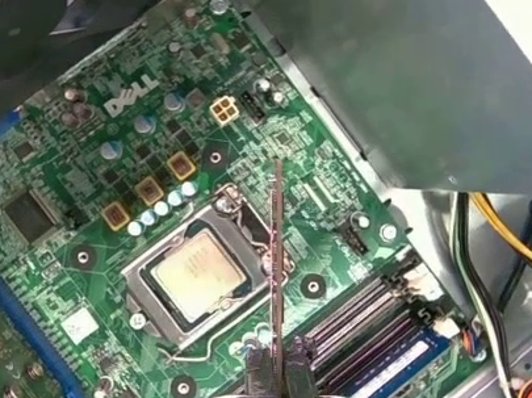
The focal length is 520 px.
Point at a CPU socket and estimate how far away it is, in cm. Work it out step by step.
Pixel: (199, 277)
Endpoints: (170, 233), (237, 318)
Span in pixels = sqrt((237 - 170)**2 + (318 - 233)**2) = 108 px
Actual span ~ 4.9 cm
Depth = focal length * actual span / span in pixels = 520 * 4.9 / 108 = 23.6 cm
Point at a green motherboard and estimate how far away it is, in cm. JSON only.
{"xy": [117, 209], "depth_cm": 23.1}
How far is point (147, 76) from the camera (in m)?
0.242
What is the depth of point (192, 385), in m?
0.238
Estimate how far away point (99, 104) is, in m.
0.240
